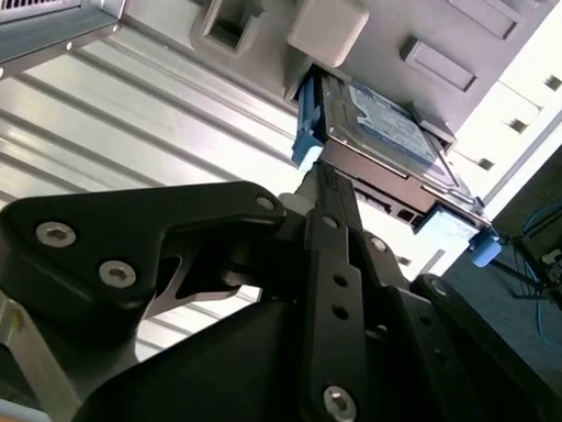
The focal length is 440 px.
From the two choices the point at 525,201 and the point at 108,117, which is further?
the point at 525,201

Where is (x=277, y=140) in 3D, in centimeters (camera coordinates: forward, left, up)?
(36.7, 0.3, 5.9)

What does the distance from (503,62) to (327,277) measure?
301 millimetres

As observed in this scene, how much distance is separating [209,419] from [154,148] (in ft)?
1.12

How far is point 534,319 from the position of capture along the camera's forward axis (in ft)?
4.99

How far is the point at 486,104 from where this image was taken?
1.123ft

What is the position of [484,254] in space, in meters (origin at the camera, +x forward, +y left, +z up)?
(0.219, -0.105, -0.022)

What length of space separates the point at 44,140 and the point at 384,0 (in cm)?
29.7

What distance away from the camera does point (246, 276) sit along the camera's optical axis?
113 millimetres

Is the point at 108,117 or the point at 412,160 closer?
the point at 412,160

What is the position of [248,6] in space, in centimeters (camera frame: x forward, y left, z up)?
(30.3, 2.2, 14.2)

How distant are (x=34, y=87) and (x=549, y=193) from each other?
133.6 centimetres

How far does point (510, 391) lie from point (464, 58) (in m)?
0.29

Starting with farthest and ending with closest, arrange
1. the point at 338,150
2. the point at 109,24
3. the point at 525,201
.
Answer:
1. the point at 525,201
2. the point at 109,24
3. the point at 338,150

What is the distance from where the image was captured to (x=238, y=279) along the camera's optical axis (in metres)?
0.11

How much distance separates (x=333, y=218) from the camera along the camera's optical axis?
0.402ft

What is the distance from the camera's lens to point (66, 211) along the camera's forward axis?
0.08 metres

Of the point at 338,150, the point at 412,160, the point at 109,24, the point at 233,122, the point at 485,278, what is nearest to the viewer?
the point at 338,150

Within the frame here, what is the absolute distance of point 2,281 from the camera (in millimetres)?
75

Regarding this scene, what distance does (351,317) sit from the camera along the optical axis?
0.08 metres

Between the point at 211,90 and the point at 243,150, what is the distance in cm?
5.5

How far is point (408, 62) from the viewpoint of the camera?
313 millimetres

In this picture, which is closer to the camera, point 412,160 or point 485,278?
point 412,160
